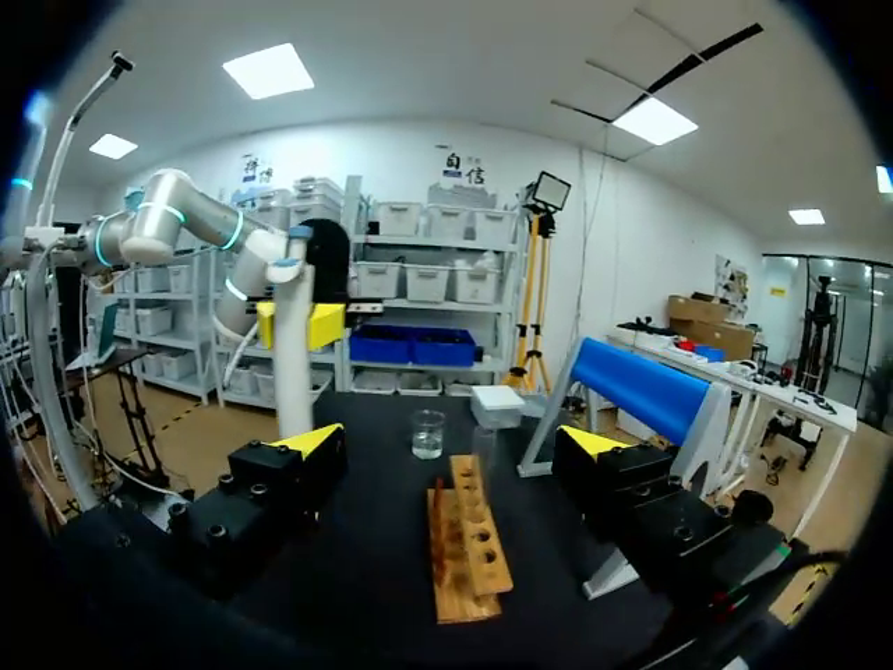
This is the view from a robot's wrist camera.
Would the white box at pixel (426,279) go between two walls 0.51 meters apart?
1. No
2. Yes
2. Yes
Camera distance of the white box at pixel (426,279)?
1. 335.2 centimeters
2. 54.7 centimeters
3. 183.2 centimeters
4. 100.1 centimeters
3. 183.2 centimeters
